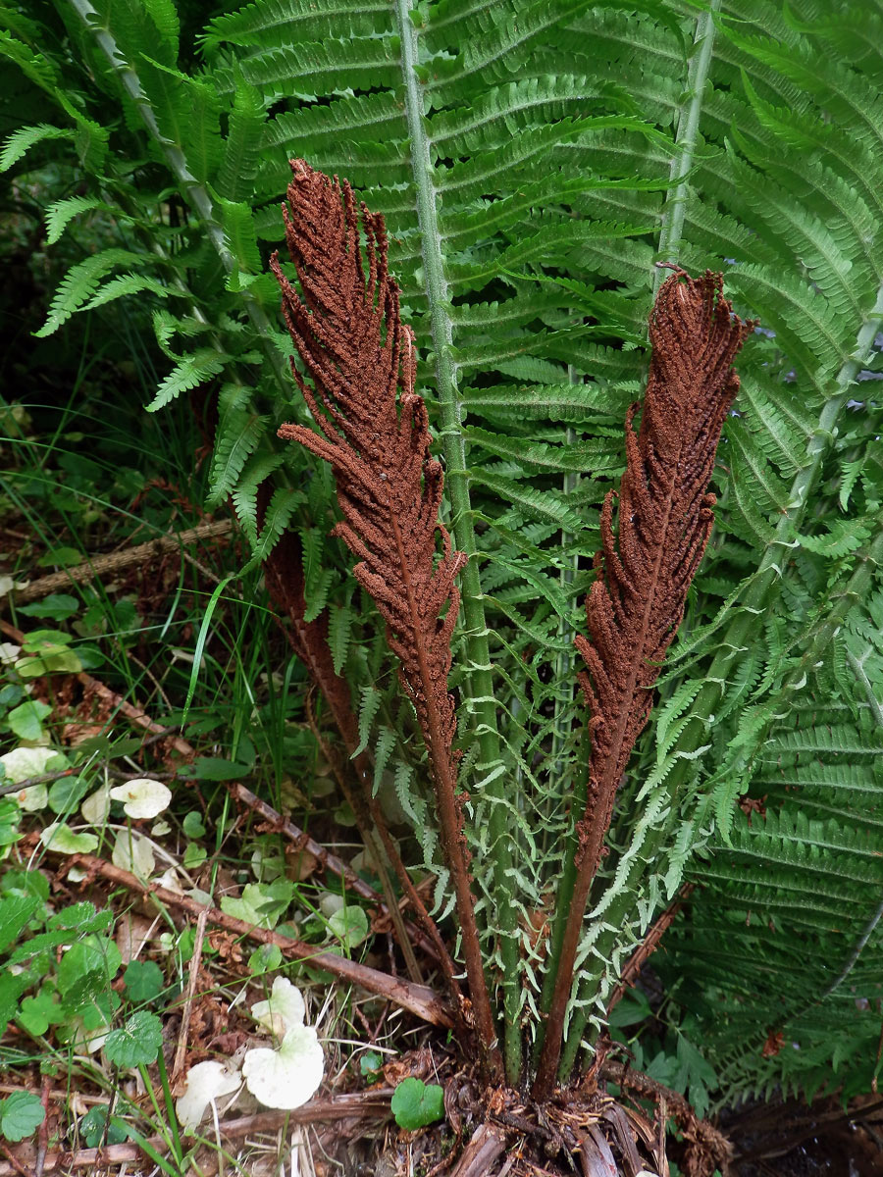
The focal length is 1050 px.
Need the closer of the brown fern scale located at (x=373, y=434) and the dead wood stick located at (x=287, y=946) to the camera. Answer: brown fern scale
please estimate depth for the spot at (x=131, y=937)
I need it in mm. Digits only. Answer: 557
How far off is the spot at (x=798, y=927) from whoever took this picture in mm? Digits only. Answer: 550
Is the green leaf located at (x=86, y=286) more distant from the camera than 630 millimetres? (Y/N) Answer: N
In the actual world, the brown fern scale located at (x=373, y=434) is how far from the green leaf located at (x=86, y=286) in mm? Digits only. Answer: 143
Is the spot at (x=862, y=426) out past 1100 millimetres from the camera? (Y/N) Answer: N
